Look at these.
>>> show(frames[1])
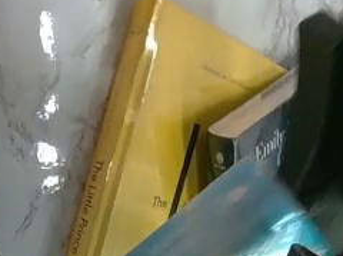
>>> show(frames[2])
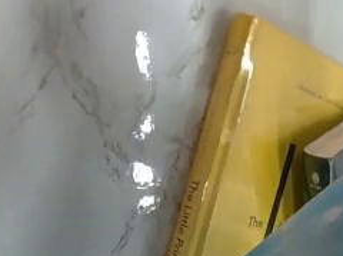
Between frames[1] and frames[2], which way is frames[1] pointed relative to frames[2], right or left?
right
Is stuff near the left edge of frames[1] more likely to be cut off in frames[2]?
no
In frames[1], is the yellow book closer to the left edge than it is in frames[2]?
yes
